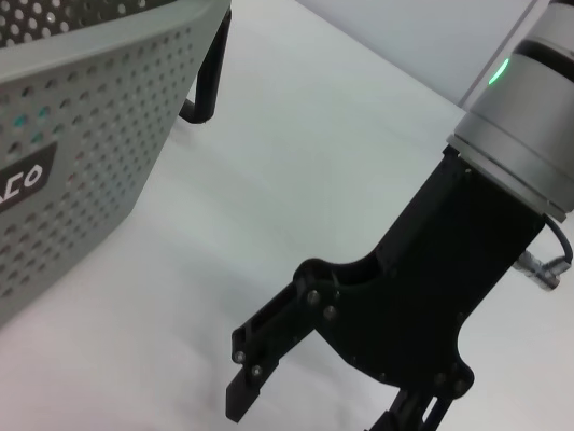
Query: Depth-wise, which is further back, the spot at pixel column 511, row 203 or the spot at pixel column 28, row 329?
Result: spot at pixel column 28, row 329
Query: the spot at pixel column 214, row 262 vs the spot at pixel column 377, row 81, which is further away
Result: spot at pixel column 377, row 81
Query: How much distance separates the camera from the spot at pixel column 427, row 253 (millimeters)? A rough figure will do.
Result: 244
Query: Seen from the camera, which is farther off, the spot at pixel column 409, row 163 or the spot at pixel column 165, row 223?
Result: spot at pixel column 409, row 163
